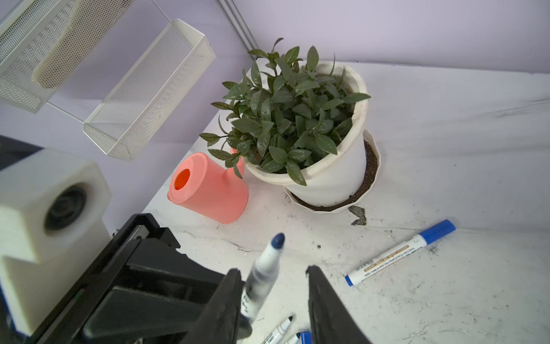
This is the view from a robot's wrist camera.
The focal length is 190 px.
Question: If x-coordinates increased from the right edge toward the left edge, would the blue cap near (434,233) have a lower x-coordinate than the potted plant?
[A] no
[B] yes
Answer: B

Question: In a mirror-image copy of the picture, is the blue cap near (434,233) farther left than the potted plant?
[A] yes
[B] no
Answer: A

